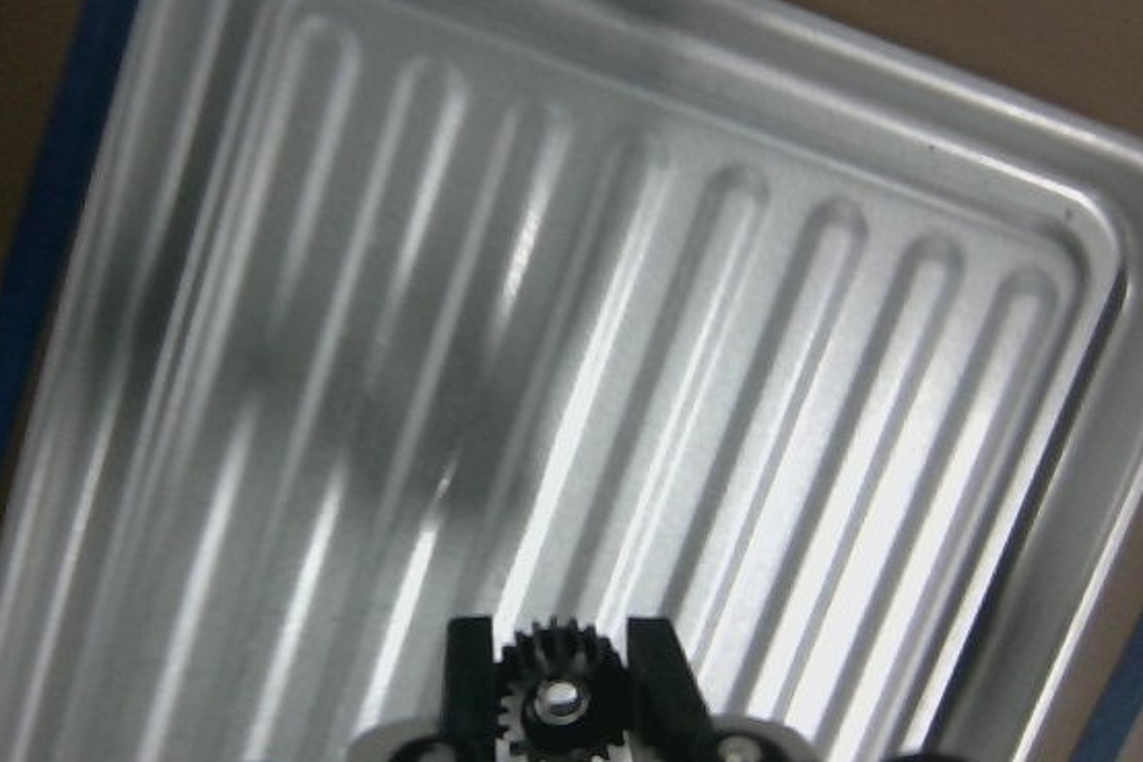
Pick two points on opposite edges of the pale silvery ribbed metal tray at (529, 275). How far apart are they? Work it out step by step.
Actual span ~ 20.7 cm
Opposite edges: (58, 313), (1101, 574)
Apparent span = sqrt((1101 - 58)**2 + (574 - 313)**2) = 1075 px
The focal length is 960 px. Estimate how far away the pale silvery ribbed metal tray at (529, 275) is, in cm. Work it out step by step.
Depth = focal length * actual span / apparent span = 960 * 20.7 / 1075 = 18.5 cm
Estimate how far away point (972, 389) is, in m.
0.189
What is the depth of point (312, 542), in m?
0.189
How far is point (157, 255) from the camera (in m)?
0.179
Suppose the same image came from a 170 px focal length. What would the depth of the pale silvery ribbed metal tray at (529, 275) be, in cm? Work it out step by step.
Depth = focal length * actual span / apparent span = 170 * 20.7 / 1075 = 3.3 cm
